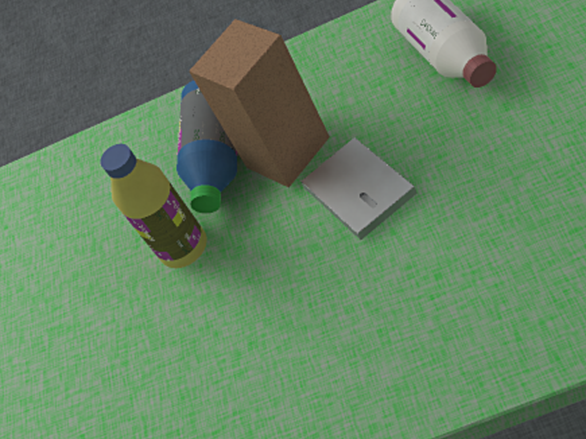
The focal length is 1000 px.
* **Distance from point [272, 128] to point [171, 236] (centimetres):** 14.1
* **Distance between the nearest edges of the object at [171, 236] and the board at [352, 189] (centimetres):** 11.0
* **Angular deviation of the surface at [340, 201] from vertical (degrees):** 90
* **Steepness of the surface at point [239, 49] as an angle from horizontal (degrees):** 0
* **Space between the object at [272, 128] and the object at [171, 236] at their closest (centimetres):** 8.0
